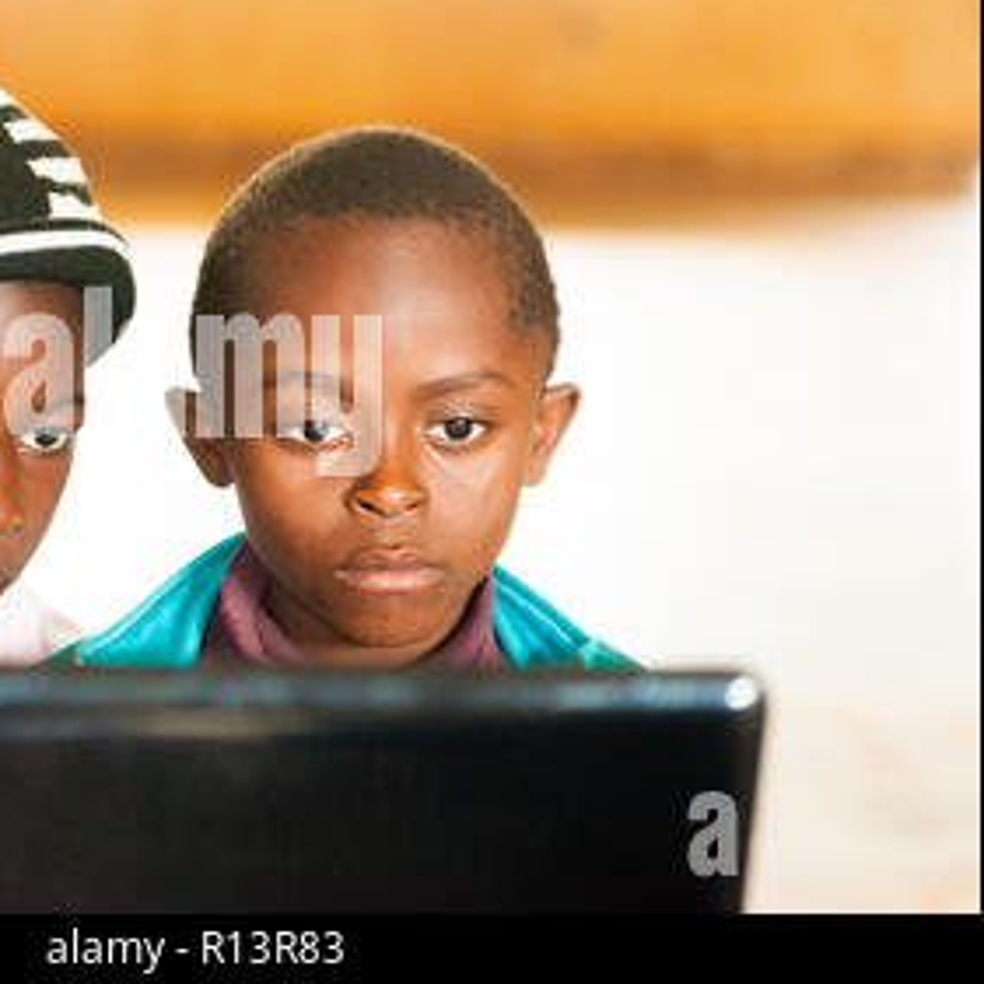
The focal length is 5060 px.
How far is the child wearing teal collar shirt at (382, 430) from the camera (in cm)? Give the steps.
Edge pixels: (62, 654), (625, 654)
Physical span ≈ 21.5 cm
Span in pixels = 625 − 62 = 563 px
Depth = focal length × physical span / span in pixels = 5060 × 21.5 / 563 = 193.2 cm
